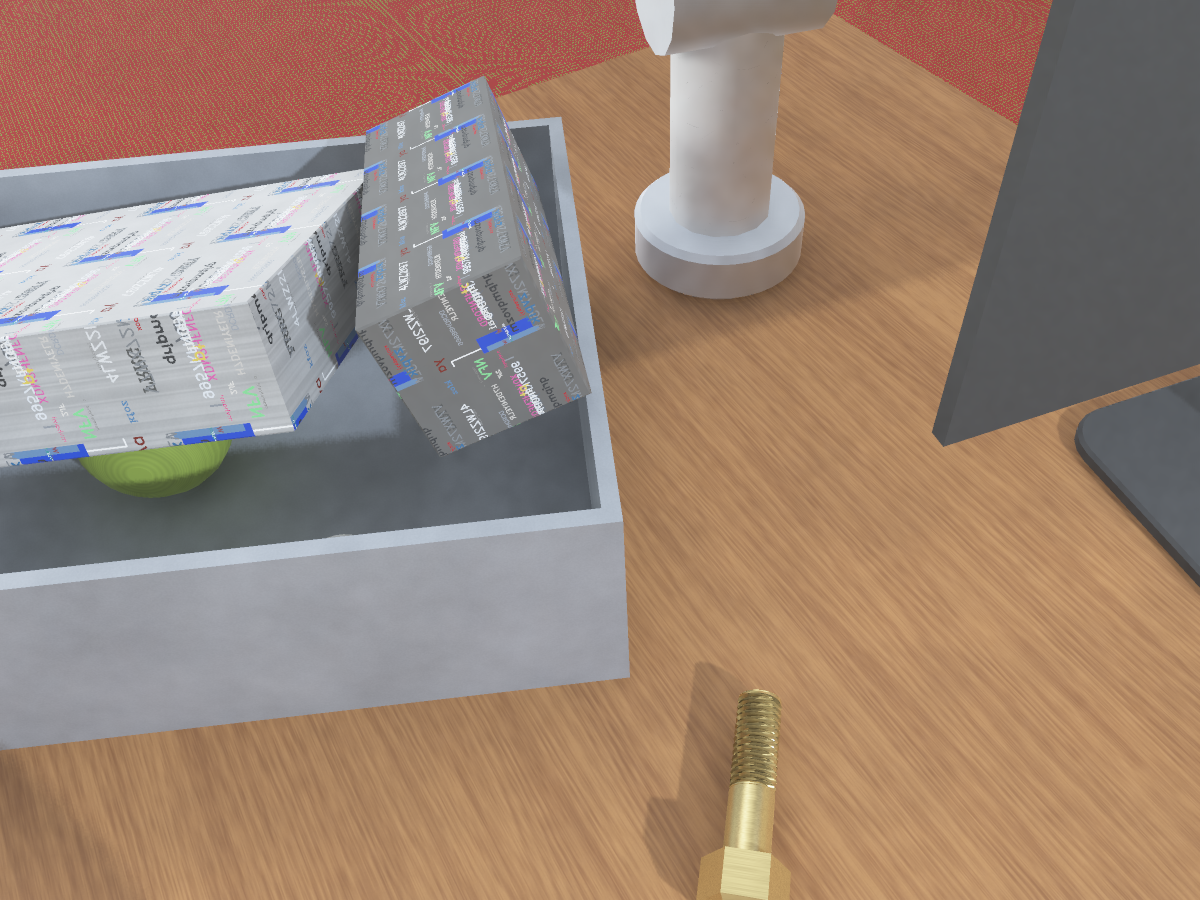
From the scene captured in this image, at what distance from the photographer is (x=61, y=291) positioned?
45.7 cm

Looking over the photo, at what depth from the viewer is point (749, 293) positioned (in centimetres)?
67.6

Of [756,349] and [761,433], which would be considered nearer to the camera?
[761,433]

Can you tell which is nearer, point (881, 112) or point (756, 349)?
point (756, 349)

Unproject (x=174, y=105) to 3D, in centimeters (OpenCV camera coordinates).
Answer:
(-85.4, -69.2, 212.1)

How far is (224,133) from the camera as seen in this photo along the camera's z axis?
80.40 inches

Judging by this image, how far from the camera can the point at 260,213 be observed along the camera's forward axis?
0.515 meters

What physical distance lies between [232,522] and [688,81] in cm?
35.3

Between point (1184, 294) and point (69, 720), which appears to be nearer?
point (1184, 294)

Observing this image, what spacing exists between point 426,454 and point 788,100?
446 millimetres

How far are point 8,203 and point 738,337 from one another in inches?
17.13

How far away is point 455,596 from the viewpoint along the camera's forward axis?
0.438 meters

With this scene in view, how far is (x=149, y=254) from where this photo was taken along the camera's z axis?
1.591ft

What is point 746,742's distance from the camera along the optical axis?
1.488 ft

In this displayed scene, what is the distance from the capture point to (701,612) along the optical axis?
0.524m

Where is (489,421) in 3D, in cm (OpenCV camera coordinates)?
(-4.5, -1.2, 43.4)

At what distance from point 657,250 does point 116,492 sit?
0.351 m
